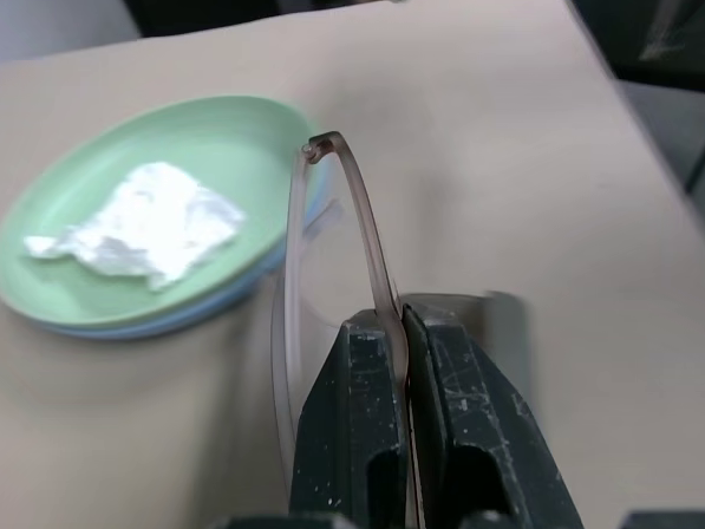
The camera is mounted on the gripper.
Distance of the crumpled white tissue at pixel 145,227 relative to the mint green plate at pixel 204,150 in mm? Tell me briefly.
Estimated: 74 mm.

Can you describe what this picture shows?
A dark, scratched gripper holds a clear, thin-walled item above a beige table, beside a green dish with a crumpled white and silvery wad on it.

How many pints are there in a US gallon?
There are eight pints in a US gallon.

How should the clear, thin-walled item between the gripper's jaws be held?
Gently, without squeezing too hard.

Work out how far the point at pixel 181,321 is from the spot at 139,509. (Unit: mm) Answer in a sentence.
They're about 78 mm apart.

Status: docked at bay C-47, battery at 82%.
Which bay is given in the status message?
Bay C-47.

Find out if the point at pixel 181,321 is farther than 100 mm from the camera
Yes

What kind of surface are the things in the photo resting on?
They are on a plain, light beige tabletop.

